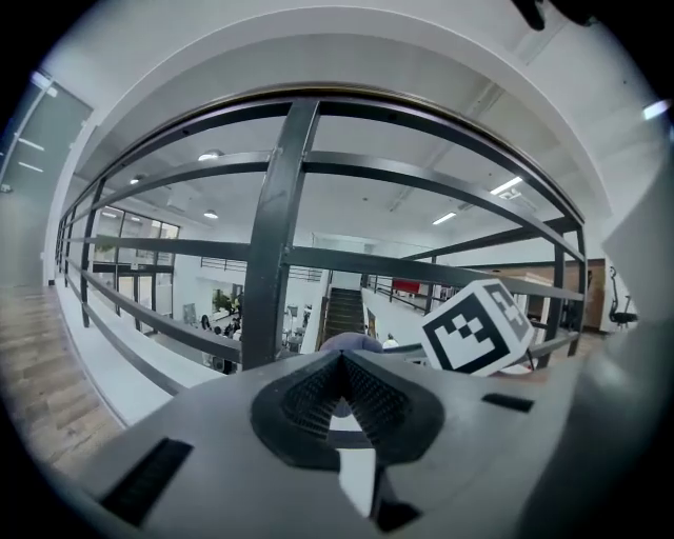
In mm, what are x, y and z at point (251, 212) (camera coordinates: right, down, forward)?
(-3999, -2614, 6295)

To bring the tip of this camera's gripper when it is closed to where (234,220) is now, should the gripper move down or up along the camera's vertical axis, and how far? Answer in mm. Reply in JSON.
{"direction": "up", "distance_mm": 2387}

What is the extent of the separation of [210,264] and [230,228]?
2016 millimetres

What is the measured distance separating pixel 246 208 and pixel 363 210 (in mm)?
5151

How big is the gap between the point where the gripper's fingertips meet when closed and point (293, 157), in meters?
0.31

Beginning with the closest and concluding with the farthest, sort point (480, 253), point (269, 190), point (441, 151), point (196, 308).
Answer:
point (269, 190)
point (441, 151)
point (480, 253)
point (196, 308)

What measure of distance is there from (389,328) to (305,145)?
306.3cm

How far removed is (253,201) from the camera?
591.8 cm

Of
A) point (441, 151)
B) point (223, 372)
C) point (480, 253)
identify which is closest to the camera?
point (441, 151)

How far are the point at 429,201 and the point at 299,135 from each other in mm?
6319

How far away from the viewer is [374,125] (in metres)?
2.65

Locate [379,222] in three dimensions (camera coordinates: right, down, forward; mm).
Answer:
(1662, -2075, 6590)

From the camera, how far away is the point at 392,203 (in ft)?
20.00

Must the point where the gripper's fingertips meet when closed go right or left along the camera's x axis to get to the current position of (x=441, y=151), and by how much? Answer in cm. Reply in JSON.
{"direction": "right", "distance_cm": 222.2}

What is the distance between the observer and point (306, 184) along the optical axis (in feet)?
17.55

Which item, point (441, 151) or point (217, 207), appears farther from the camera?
point (217, 207)

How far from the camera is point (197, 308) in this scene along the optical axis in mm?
6295

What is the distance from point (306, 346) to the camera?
2441 millimetres

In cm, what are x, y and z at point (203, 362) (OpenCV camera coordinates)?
(-437.8, 294.4, 369.6)

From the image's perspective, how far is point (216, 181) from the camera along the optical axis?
174.40 inches

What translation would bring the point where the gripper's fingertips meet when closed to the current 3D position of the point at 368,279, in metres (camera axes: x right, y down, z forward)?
(1.093, 0.308, 6.301)

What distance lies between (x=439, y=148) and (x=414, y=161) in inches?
34.86

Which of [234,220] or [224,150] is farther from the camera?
[234,220]

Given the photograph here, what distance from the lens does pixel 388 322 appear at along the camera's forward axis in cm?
300.3

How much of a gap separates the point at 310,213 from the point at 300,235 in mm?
1056

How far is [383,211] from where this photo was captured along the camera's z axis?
21.399 ft

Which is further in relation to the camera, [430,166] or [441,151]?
[430,166]
